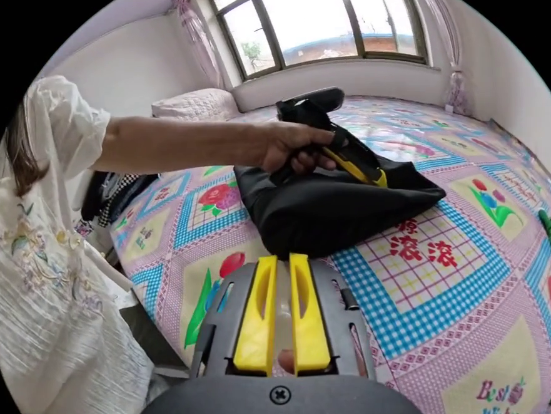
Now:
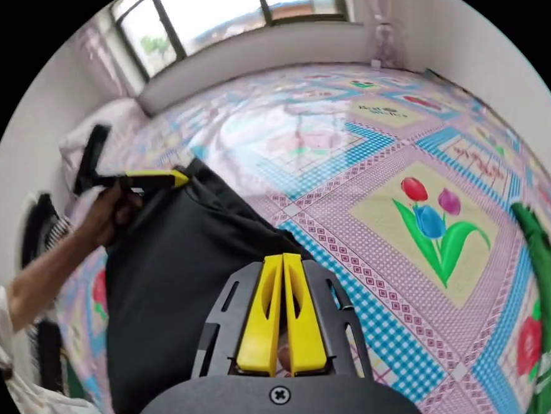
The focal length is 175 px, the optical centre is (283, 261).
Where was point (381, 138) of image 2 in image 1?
[455, 158]
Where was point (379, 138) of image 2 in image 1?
[454, 158]
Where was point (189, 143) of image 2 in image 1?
hidden
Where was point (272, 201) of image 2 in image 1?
hidden
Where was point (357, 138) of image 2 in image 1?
[441, 155]
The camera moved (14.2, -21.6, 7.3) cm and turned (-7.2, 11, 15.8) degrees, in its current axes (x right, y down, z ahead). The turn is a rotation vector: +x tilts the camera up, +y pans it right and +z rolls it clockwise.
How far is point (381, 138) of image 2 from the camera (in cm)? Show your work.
Match in image 1: (455, 158)
Lens distortion: too large to triangulate
Estimated depth ≈ 27.0 cm
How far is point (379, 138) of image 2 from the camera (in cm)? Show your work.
Match in image 1: (454, 158)
Lens distortion: too large to triangulate
Estimated depth ≈ 27.1 cm
